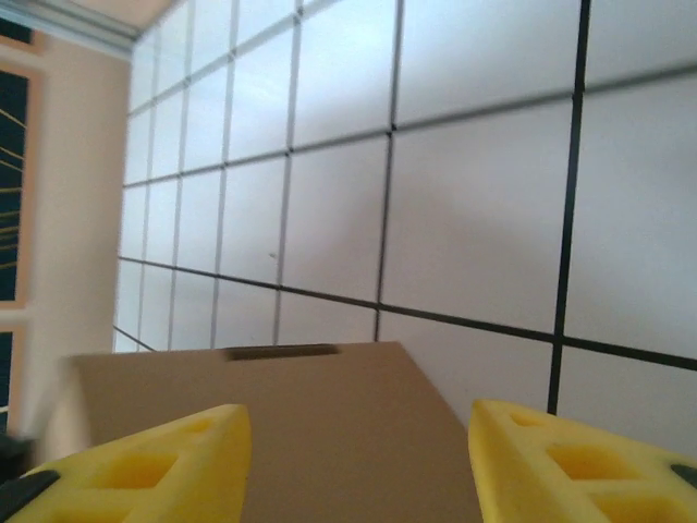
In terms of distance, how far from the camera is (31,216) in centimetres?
59.1

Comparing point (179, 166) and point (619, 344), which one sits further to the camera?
point (179, 166)

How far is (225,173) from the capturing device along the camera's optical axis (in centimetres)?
38.5

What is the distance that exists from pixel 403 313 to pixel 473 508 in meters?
0.10

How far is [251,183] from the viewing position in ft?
1.16

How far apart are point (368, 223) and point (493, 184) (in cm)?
8.0

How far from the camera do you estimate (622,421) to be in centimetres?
15.7

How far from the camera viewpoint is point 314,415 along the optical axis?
0.16 m

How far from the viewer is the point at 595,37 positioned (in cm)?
16.8

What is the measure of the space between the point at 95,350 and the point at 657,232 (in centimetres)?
70.9

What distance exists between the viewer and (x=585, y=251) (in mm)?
168

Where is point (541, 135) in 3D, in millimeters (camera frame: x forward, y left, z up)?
(182, -82, 56)

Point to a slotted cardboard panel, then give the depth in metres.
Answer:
(316, 381), 0.180 metres

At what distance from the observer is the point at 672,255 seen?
0.15 metres

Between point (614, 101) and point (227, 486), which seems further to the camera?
point (614, 101)

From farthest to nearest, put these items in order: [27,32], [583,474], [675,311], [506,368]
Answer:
1. [27,32]
2. [506,368]
3. [675,311]
4. [583,474]

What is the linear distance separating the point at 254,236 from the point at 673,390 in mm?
282

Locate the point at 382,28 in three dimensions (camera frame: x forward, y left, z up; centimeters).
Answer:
(25.1, -2.0, 13.9)
